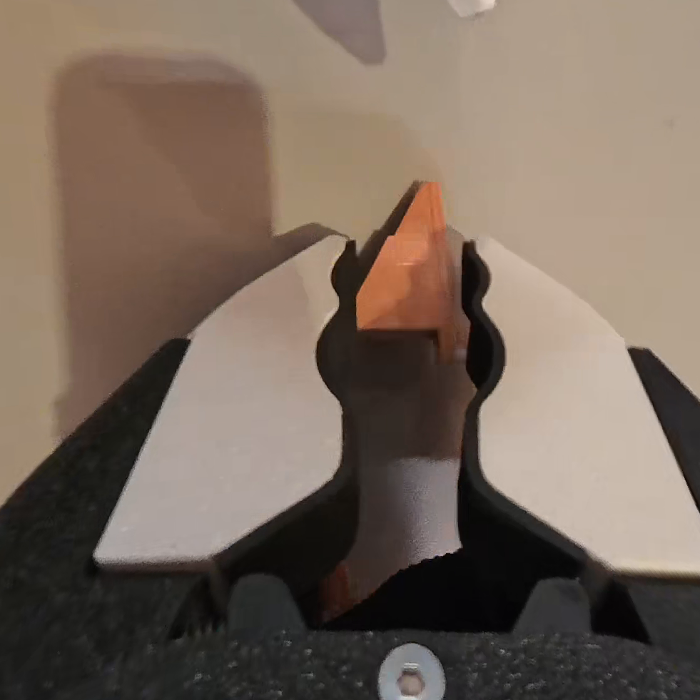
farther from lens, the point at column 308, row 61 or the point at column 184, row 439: point at column 308, row 61
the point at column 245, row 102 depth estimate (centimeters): 14
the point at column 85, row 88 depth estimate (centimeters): 14
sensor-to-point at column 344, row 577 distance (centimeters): 16
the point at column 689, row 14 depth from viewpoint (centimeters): 16
